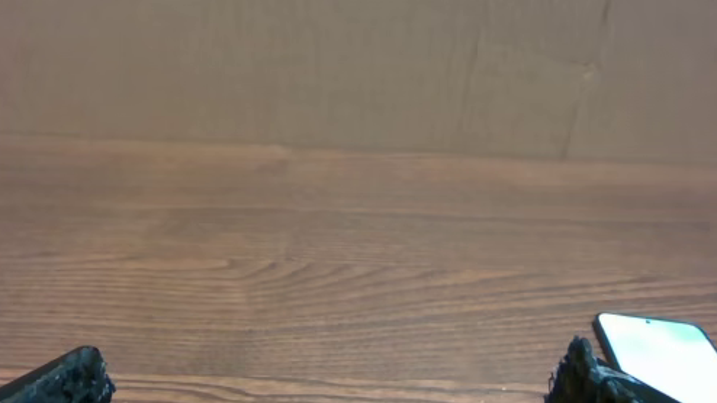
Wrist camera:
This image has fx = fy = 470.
the spot at x=105, y=44 depth (from camera): 558 millimeters
the spot at x=103, y=373 depth (from camera): 93 millimeters
the spot at x=510, y=339 depth (from camera): 342 millimeters
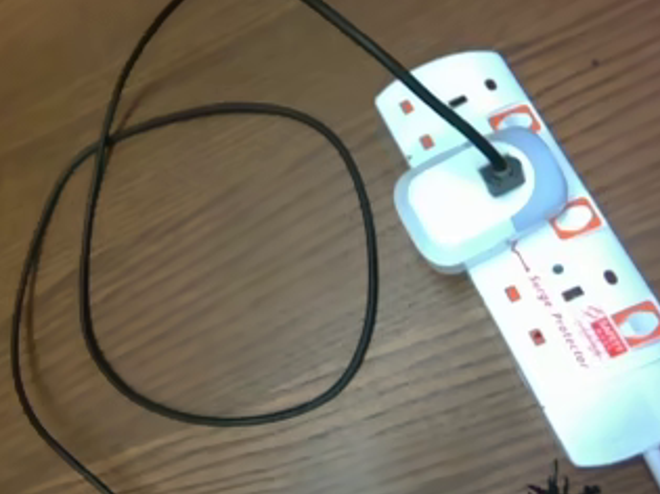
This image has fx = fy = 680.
the spot at x=560, y=19 depth (from camera): 389 millimeters
the spot at x=598, y=260 depth (from camera): 337 millimeters
the spot at x=367, y=425 depth (from camera): 360 millimeters
